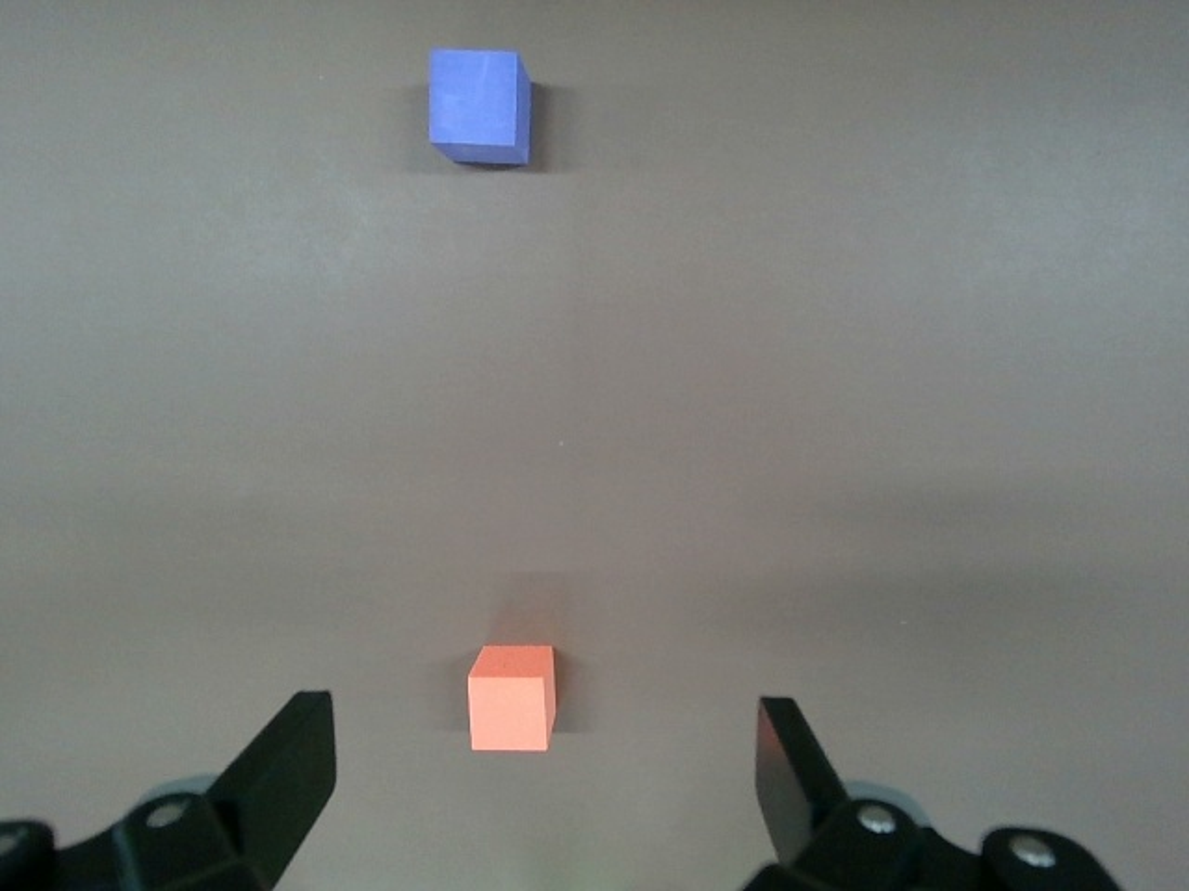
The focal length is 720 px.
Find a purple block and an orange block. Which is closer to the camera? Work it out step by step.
Purple block: pixel (480, 103), depth ≈ 48.2 cm
Orange block: pixel (511, 695), depth ≈ 55.9 cm
Depths: 48.2 < 55.9
Closer to the camera: purple block
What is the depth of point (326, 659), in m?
0.625
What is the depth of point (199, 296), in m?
0.576
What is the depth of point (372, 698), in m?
0.630
